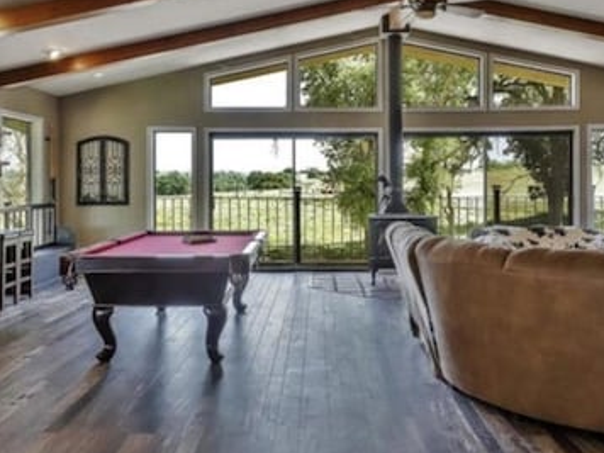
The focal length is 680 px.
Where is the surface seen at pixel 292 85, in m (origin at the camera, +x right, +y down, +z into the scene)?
(-0.13, -2.02, 9.64)

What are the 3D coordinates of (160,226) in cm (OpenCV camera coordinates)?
(-203, -1, 975)

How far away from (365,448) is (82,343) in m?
2.89

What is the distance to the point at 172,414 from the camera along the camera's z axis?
3759mm

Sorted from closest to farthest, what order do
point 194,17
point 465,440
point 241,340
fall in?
point 465,440 → point 241,340 → point 194,17

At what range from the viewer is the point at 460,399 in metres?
4.00

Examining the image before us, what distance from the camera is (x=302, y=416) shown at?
3.74 metres

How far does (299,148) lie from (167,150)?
74.9 inches

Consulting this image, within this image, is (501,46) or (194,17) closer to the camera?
(194,17)

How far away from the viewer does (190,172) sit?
383 inches

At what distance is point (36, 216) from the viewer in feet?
29.4

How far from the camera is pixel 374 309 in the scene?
6798 mm

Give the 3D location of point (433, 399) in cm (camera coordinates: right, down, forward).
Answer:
(76, 100, 401)

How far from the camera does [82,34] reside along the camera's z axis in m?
6.94

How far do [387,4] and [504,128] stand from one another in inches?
114

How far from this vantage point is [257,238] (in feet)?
19.5

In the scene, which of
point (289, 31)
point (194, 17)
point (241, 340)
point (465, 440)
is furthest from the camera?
point (289, 31)

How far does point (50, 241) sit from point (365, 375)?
6124 mm

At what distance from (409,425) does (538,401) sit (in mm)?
668

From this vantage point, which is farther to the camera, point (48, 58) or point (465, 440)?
point (48, 58)

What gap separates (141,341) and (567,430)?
3.22 m

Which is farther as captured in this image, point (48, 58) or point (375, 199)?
point (375, 199)

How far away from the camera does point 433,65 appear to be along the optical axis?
9773 millimetres
